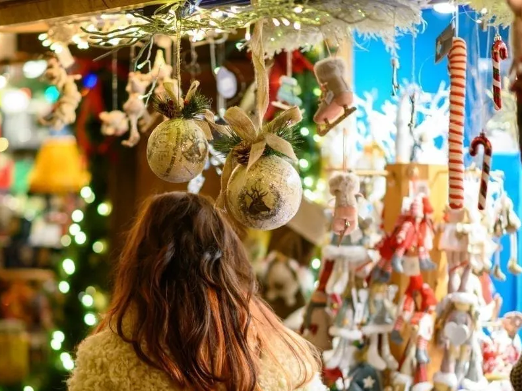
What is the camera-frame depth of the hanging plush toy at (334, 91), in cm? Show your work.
Opposite edges: (325, 58), (325, 135)
Real size parallel to the image plane ~ 19.6 cm
Size in pixels = 135 - 58 = 77 px
Focal length ~ 860 px
Distance = focal length * real size / size in pixels = 860 * 19.6 / 77 = 218.9 cm
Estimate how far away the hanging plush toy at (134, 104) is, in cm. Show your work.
Opposite edges: (138, 71), (130, 147)
Real size parallel to the image plane ~ 24.5 cm
Size in pixels = sqrt((138 - 130)**2 + (147 - 71)**2) = 76 px
Distance = focal length * real size / size in pixels = 860 * 24.5 / 76 = 277.2 cm
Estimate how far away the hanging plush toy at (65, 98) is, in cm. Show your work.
Opposite edges: (57, 57), (52, 128)
Real size parallel to the image plane ~ 23.5 cm
Size in pixels = sqrt((57 - 52)**2 + (128 - 57)**2) = 71 px
Distance = focal length * real size / size in pixels = 860 * 23.5 / 71 = 284.6 cm
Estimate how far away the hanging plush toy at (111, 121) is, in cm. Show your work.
Opposite edges: (100, 123), (128, 123)
Real size parallel to the image plane ~ 9.2 cm
Size in pixels = 128 - 100 = 28 px
Distance = focal length * real size / size in pixels = 860 * 9.2 / 28 = 282.6 cm
